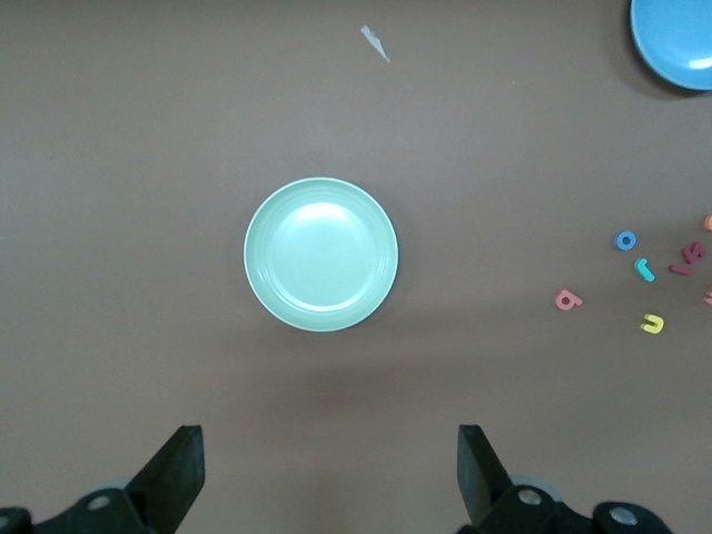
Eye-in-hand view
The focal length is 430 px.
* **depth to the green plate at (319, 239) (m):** 0.566
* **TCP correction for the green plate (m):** left 0.042, up 0.069
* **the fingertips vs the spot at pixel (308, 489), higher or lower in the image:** higher
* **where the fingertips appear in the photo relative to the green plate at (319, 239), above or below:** below
